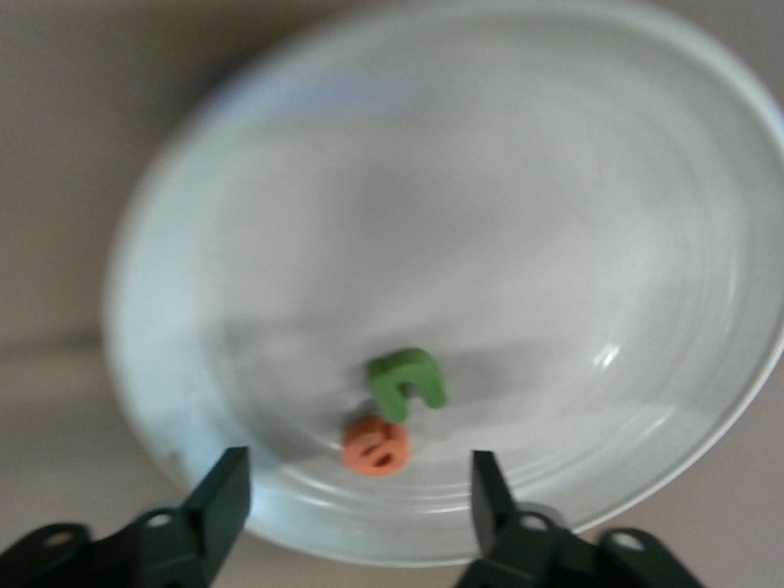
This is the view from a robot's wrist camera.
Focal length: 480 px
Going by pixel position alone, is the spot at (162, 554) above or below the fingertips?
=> below
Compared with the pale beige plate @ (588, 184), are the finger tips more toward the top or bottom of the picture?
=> bottom
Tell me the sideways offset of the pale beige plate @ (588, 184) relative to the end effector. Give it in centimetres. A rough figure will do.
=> 7 centimetres to the right
